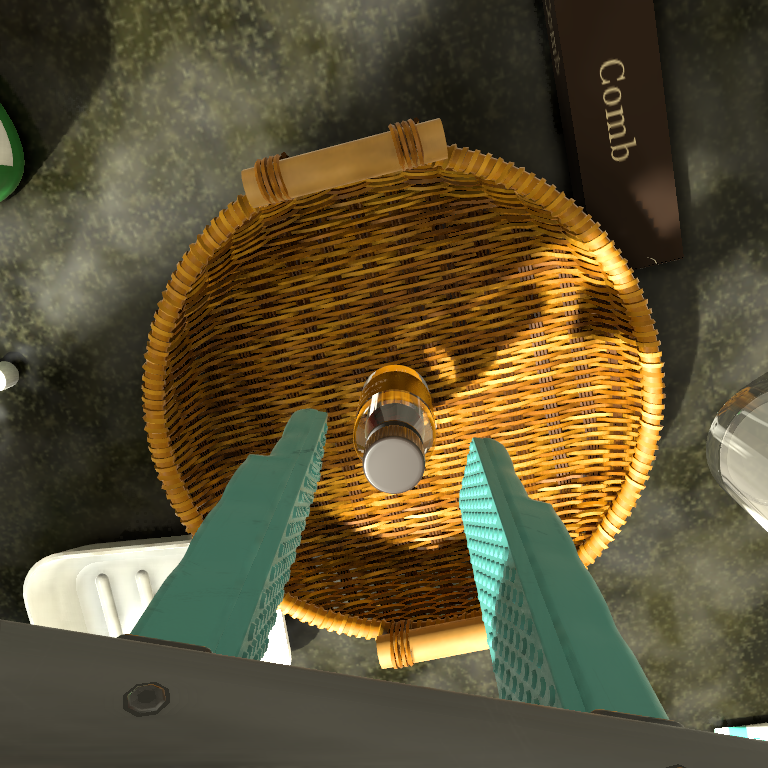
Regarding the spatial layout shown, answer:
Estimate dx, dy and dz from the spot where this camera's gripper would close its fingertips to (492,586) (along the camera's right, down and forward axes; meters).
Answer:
(0.021, 0.022, -0.065)

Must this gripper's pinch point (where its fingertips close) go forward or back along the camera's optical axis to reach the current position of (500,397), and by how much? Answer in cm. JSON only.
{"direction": "forward", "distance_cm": 7.9}

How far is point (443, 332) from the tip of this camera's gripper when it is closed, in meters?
0.090

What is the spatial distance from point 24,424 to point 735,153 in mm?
344

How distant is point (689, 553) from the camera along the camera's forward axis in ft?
1.014

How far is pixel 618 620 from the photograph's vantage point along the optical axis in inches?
12.60

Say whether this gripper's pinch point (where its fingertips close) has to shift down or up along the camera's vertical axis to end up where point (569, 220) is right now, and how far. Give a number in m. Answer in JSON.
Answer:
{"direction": "up", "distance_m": 0.084}

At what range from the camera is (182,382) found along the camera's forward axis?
273 mm

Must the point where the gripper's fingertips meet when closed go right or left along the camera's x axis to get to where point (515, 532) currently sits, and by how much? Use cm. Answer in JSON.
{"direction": "right", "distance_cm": 2.7}

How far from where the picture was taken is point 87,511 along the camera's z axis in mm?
312

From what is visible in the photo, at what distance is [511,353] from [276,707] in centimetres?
23.1

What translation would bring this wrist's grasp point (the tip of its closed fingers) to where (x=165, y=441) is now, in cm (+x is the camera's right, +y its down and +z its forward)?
(-9.3, -0.1, 4.7)

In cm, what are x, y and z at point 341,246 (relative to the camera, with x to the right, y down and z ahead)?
(-1.9, -6.0, 27.1)

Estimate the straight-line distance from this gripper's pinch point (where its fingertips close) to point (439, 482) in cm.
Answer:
9.7

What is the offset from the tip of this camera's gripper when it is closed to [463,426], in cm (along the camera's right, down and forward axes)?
(3.4, -0.5, 8.4)

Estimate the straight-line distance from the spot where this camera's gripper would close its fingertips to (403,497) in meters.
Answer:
0.098

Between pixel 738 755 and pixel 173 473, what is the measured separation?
0.226 m

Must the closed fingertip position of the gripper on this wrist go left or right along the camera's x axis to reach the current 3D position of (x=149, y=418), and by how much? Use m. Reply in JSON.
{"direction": "left", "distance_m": 0.098}

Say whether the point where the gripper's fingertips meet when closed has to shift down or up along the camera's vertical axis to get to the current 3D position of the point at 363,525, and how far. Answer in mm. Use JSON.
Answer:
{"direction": "down", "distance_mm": 45}

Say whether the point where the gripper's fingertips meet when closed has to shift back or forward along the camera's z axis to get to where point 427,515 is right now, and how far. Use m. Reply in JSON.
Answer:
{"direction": "forward", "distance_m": 0.094}
